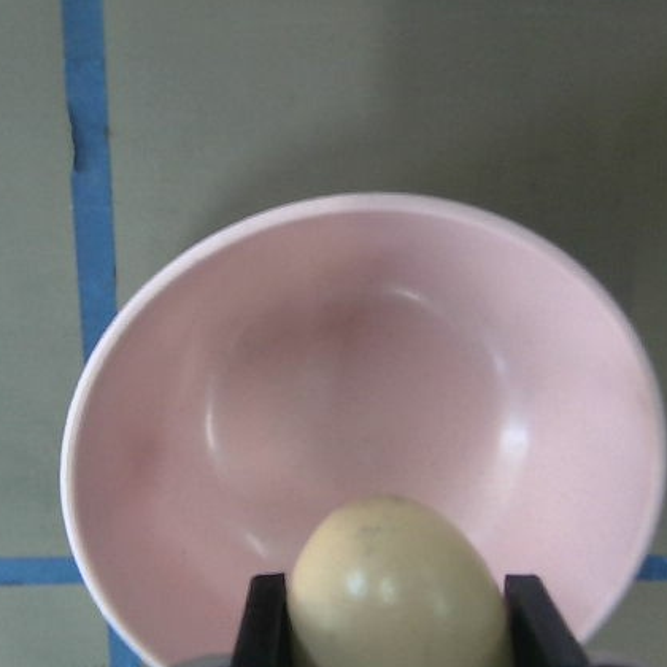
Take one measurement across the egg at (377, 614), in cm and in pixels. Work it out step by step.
Physical size ≈ 4.2 cm
Opposite edges: (289, 614), (507, 614)
Size in the image = 507 − 289 = 218 px
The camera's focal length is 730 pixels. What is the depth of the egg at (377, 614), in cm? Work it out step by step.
Depth = focal length × physical size / size in the image = 730 × 4.2 / 218 = 14.1 cm
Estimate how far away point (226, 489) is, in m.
0.214
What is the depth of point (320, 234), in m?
0.177
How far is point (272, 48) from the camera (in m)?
0.185
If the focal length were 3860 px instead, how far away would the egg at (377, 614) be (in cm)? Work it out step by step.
Depth = focal length × physical size / size in the image = 3860 × 4.2 / 218 = 74.4 cm
